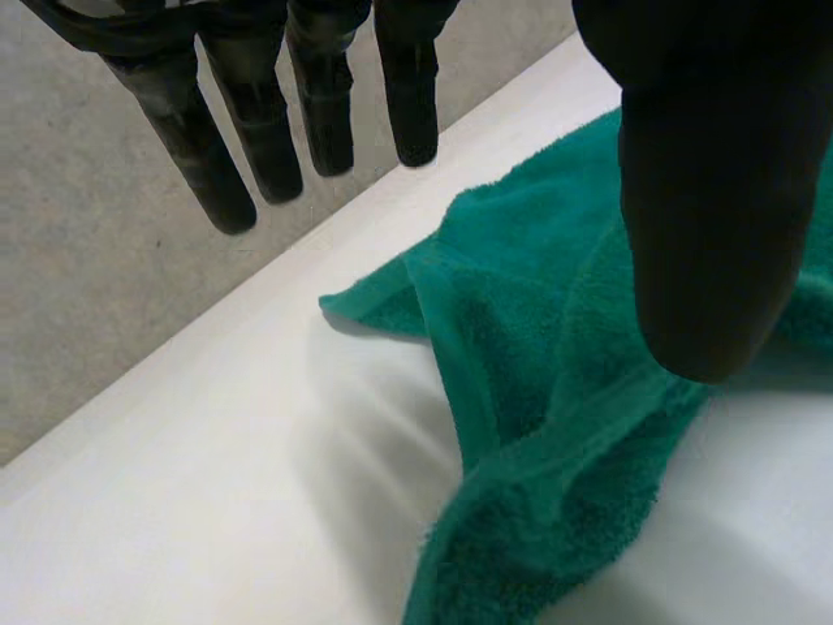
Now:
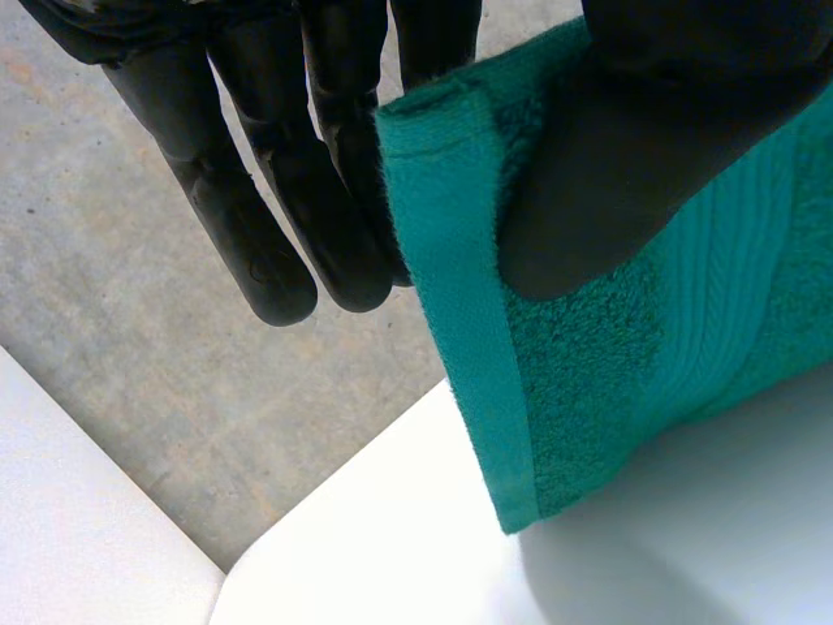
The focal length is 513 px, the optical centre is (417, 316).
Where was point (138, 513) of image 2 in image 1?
out of view
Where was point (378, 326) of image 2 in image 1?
[144, 244]
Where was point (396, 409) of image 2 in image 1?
[165, 332]
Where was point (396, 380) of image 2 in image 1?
[165, 302]
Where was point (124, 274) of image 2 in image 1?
out of view
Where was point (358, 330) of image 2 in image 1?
[120, 247]
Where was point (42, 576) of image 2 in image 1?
out of view
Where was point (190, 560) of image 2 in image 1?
out of view
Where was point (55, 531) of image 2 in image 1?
out of view
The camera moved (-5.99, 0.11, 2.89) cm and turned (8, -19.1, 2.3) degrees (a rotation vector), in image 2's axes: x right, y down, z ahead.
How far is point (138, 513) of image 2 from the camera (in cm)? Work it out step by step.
Same point in image 1: out of view, so can't triangulate
Depth by eye ≈ 56.8 cm
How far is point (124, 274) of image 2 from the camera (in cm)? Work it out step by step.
Same point in image 1: out of view, so can't triangulate
Depth by eye ≈ 60.3 cm
